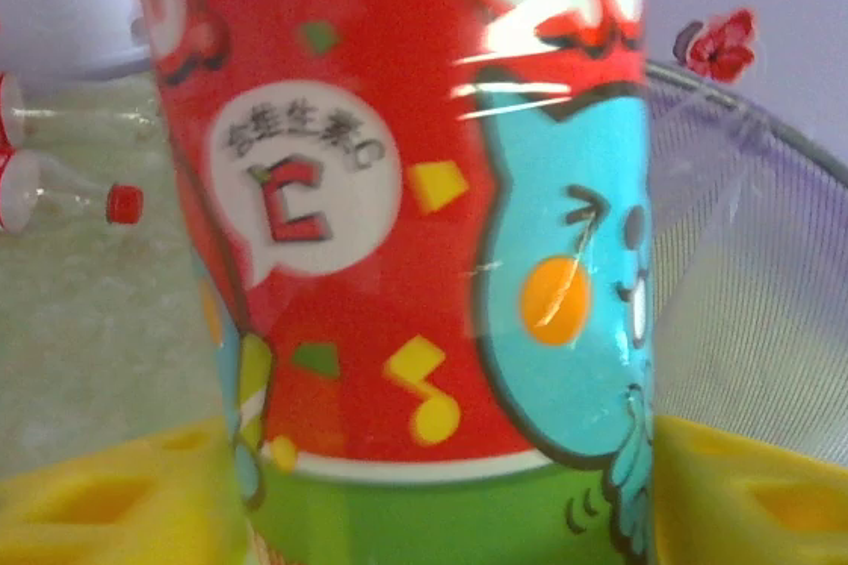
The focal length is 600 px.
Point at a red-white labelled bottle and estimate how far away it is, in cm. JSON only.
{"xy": [11, 191], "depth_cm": 41.5}
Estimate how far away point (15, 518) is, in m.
0.060
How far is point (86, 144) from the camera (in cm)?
51.8
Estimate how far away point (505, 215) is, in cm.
5.8
